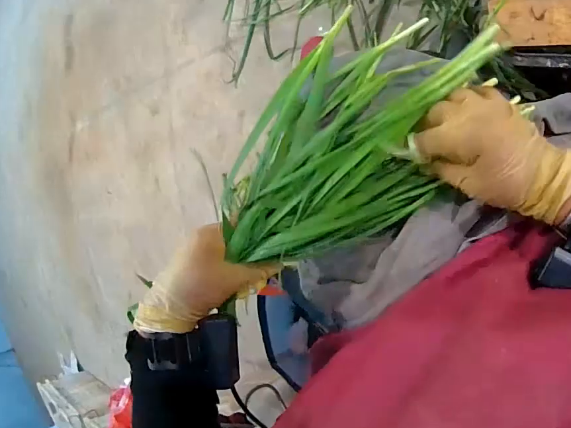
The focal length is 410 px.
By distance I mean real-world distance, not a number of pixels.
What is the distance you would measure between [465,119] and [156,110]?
3.766 feet

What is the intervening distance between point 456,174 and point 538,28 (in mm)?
286

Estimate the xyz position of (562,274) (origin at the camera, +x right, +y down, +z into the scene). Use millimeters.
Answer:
(191, 51, 238)

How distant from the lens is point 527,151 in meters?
0.256

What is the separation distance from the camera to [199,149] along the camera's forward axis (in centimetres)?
118.0

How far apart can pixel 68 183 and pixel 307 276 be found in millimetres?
1543

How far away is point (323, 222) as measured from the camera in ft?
1.140

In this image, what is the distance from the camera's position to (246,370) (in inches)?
52.81

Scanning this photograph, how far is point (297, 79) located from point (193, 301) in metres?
0.234

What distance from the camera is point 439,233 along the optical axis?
0.325 m

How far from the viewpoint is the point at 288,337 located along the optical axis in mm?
904

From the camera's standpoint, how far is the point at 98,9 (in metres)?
1.263

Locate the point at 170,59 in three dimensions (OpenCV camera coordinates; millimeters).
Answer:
(-378, -454, 1166)

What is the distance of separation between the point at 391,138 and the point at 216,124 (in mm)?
872

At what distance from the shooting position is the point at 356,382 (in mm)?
251

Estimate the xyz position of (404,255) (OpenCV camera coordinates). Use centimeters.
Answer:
(10.0, 3.7, 33.7)

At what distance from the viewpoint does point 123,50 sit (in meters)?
1.255

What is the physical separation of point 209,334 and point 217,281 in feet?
0.163
